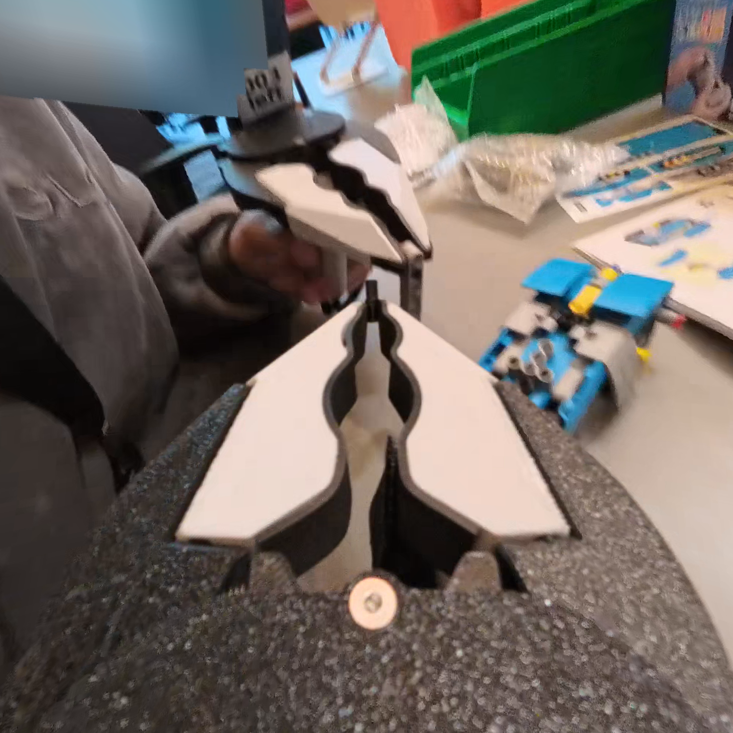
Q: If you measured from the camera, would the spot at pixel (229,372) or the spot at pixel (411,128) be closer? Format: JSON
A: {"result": "spot at pixel (229,372)"}
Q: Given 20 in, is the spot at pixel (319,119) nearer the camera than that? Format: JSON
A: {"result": true}
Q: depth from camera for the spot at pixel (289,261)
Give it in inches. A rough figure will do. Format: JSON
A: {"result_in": 10}
